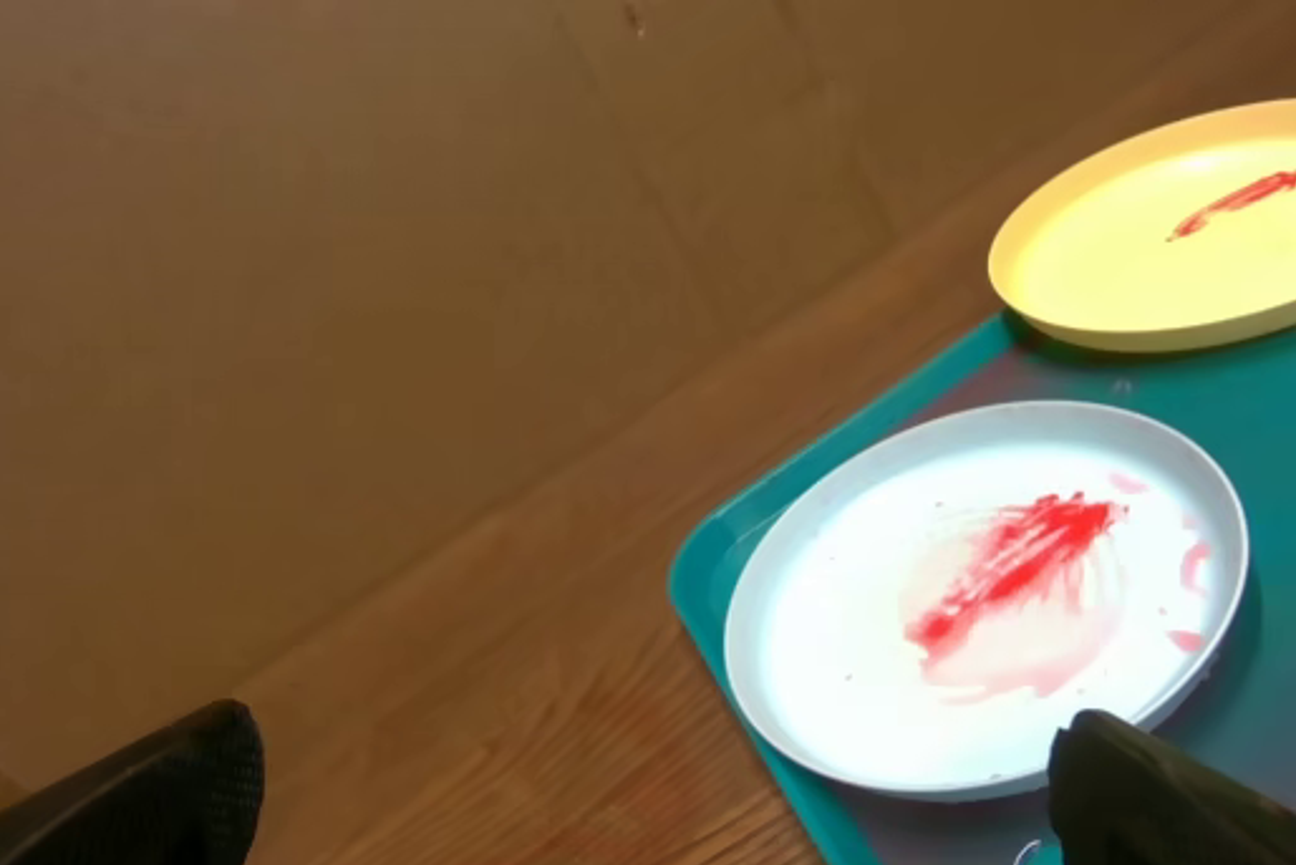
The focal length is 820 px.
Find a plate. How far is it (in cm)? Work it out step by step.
Position in the image: (989, 588)
Opposite edges: (755, 726), (1220, 472)
Size in pixels = √((1220 - 755)² + (726 - 472)²) = 530 px
Physical size ≈ 18.2 cm
Depth = focal length · physical size / size in pixels = 820 · 18.2 / 530 = 28.2 cm
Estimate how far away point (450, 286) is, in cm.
58.0
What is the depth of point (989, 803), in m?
0.246
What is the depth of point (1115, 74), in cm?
63.4
